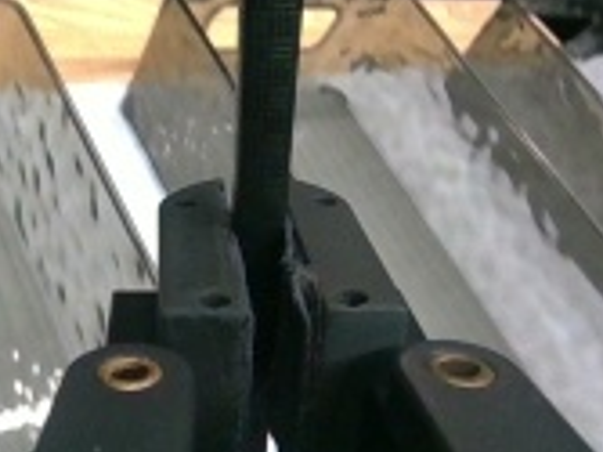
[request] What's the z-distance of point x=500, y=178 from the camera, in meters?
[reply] 0.408 m
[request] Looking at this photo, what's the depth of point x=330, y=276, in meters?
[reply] 0.084 m
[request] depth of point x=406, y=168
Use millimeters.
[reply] 452 mm
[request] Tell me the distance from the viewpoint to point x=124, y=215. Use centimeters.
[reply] 24.7 cm
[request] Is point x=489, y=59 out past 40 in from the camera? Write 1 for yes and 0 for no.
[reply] 0
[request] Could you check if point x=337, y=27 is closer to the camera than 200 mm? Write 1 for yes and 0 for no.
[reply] 0
